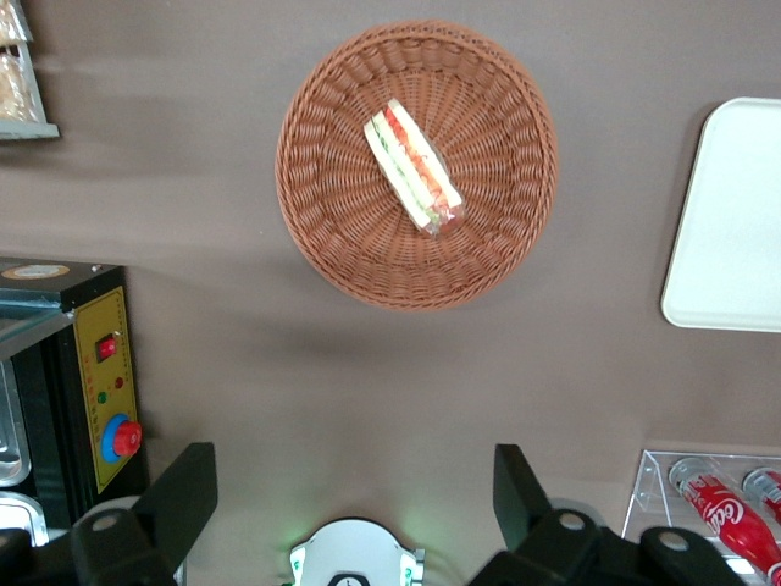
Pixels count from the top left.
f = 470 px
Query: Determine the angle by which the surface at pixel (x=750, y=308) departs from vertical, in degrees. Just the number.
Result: 90
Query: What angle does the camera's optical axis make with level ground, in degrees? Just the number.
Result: 73
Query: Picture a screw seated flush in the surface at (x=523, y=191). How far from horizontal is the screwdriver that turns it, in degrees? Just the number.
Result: 30
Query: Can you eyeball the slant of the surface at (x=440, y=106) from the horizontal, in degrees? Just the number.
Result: 2
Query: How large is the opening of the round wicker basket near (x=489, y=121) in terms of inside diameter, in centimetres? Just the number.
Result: 27.7
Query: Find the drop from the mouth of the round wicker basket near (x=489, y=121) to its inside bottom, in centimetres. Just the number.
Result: 4.7
